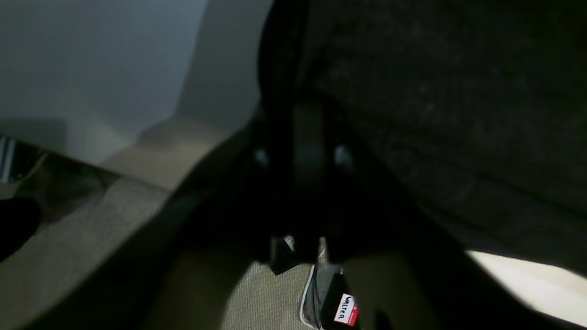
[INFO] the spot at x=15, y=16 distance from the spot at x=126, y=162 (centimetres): 7.0
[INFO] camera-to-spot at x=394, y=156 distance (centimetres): 15.1
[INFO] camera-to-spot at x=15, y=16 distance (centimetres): 14.7
